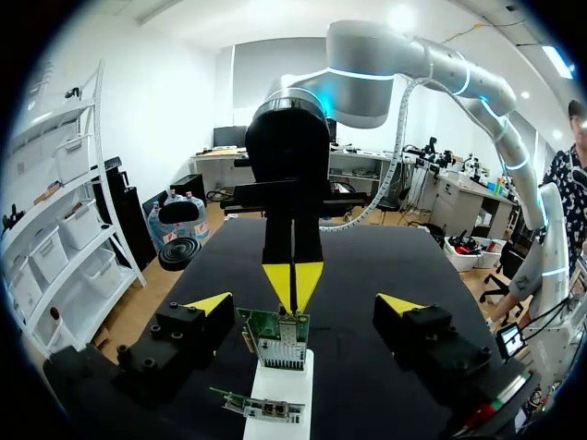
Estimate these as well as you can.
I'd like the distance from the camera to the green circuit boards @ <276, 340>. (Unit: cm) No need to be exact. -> About 17 centimetres.
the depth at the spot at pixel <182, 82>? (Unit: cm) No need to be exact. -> Depth: 182 centimetres.
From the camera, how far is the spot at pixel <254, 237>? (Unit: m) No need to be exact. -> The spot at pixel <254, 237> sits about 0.53 metres away.
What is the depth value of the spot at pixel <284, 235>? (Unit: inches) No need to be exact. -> Close to 6 inches.
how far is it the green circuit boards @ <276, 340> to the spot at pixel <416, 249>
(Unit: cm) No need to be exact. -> Straight line: 47 centimetres.
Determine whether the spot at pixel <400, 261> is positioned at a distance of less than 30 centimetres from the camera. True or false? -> false
